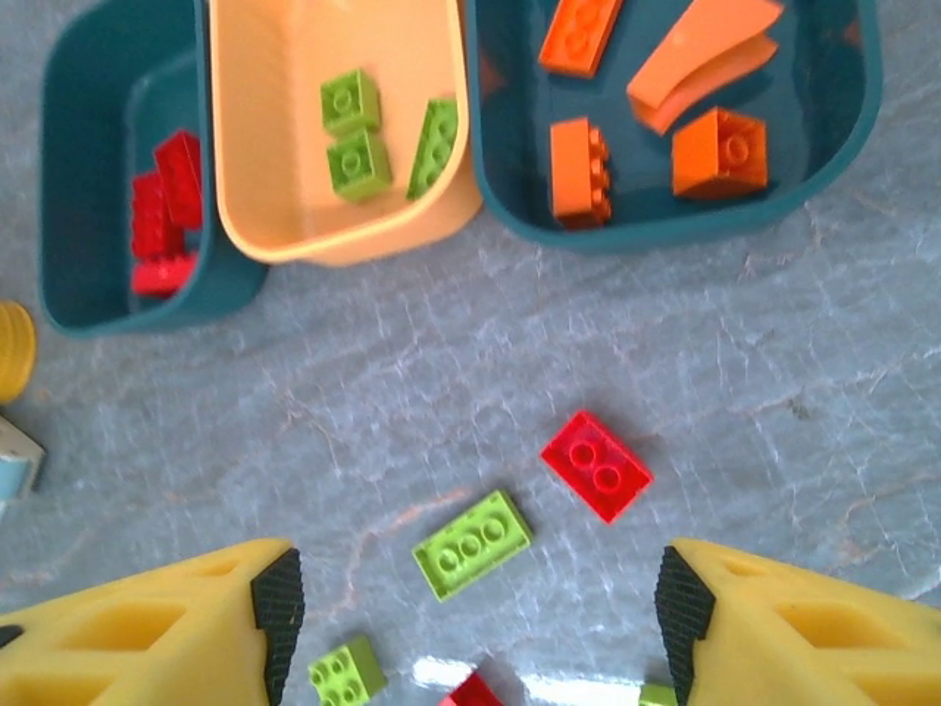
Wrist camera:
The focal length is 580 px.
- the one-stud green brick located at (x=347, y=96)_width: 3.7cm
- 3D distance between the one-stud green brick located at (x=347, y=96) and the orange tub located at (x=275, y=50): 8.1cm
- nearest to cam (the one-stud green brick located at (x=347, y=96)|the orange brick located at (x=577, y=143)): the orange brick
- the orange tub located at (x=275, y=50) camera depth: 39.5cm
